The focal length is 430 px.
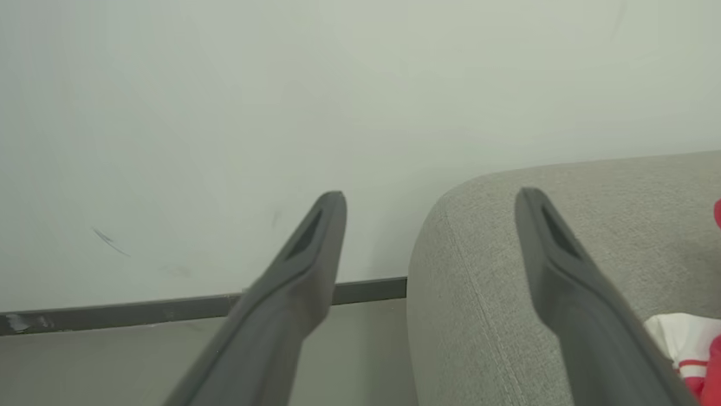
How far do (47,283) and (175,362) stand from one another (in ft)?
0.902

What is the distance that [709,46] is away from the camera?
1.958ft

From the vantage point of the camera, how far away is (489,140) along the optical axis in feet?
2.218

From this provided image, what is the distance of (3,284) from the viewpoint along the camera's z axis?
0.802 m

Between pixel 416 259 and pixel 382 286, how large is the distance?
0.349 meters

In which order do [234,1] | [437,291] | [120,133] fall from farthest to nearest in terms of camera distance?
[120,133] > [234,1] > [437,291]

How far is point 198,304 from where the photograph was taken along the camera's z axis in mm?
831

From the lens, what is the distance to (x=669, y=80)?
0.624 m

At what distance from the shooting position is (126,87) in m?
0.636

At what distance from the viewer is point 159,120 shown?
0.660 metres

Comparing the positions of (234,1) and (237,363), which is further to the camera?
(234,1)

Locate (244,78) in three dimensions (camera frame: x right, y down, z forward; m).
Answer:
(-0.160, -0.174, 0.630)

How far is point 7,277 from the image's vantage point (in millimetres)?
795

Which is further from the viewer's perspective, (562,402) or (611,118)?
(611,118)

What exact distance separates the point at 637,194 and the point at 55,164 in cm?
78.7

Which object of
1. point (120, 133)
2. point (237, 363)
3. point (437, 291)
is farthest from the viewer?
point (120, 133)

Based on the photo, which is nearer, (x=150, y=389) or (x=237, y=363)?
(x=237, y=363)

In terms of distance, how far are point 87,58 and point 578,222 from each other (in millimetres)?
646

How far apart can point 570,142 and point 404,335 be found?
17.30 inches

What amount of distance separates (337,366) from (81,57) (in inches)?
22.93

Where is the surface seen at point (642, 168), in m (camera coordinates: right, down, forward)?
(0.308, -0.038, 0.438)

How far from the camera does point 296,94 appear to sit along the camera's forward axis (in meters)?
0.640

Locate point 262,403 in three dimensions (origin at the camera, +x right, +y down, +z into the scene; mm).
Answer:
(-16, 32, 68)
